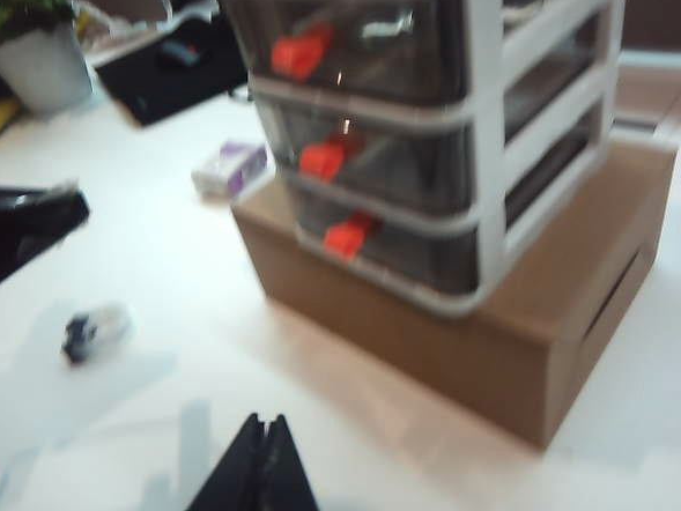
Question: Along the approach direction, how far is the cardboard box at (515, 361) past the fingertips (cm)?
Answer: about 13.2 centimetres

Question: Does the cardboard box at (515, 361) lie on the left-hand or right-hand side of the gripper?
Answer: right

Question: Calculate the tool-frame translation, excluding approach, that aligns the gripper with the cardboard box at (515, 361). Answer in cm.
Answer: right: 10.6 centimetres; down: 11.3 centimetres

